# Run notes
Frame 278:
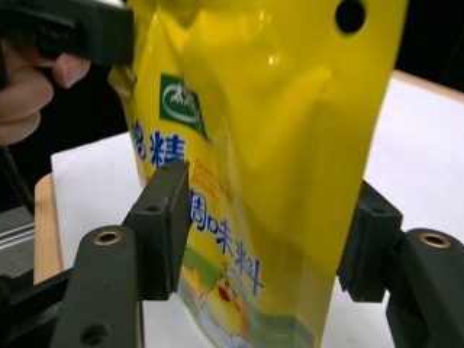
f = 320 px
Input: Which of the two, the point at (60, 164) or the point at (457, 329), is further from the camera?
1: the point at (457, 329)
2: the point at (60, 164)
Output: 2
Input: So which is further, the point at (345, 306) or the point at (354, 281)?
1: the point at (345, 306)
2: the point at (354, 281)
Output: 1
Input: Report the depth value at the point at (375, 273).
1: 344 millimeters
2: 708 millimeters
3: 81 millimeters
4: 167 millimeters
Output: 3
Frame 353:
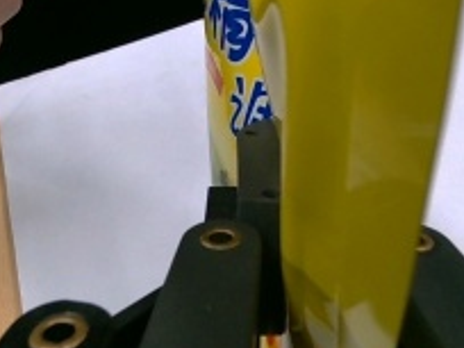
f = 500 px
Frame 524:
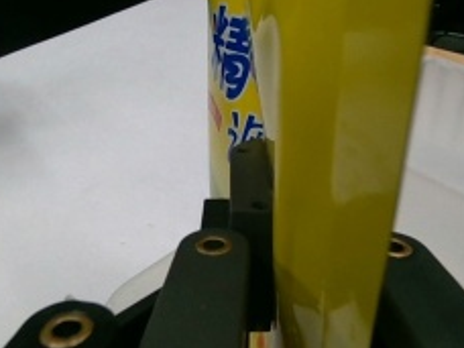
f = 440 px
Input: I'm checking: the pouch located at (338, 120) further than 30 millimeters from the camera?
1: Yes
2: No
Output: 1
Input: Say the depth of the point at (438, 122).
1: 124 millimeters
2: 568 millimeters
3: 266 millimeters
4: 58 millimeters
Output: 3
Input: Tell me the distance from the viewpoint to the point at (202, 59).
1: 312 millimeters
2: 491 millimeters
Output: 2
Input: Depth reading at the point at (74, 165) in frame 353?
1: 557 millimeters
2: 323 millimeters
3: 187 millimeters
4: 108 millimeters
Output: 2
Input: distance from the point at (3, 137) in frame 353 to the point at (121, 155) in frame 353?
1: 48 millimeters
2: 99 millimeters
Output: 2
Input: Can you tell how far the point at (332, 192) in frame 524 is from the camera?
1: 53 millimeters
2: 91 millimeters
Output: 1
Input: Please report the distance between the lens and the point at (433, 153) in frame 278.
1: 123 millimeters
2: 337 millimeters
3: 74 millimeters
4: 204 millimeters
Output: 2
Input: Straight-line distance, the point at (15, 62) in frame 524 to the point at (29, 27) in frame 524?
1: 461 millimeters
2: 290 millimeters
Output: 1
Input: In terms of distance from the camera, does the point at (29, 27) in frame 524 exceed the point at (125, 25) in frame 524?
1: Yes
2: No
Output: 1
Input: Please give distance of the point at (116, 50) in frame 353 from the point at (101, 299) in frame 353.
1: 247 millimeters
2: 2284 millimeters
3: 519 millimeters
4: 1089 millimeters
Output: 1
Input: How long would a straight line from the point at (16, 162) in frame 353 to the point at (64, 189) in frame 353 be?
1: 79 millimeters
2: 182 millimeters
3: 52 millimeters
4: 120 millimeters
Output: 3
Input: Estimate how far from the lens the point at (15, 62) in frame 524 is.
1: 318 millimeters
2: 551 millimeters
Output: 2
